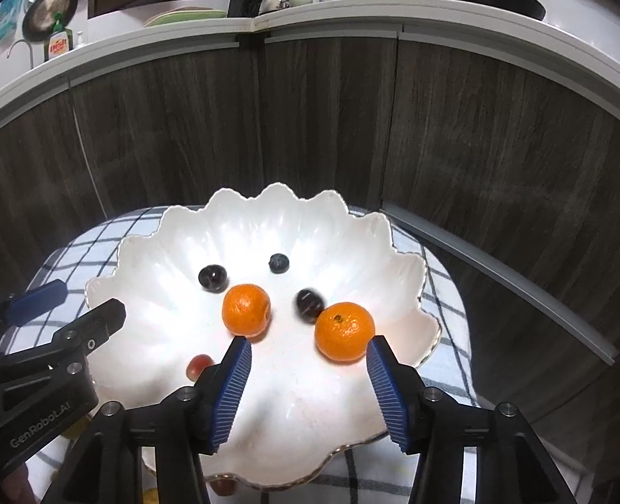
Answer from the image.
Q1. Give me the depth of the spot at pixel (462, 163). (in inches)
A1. 14.0 in

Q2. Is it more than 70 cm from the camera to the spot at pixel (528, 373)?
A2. No

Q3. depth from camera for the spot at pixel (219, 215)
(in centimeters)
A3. 28.9 cm

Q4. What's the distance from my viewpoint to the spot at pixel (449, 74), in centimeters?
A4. 29.6 cm

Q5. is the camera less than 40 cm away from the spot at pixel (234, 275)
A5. Yes

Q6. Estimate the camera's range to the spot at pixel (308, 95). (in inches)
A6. 20.0 in

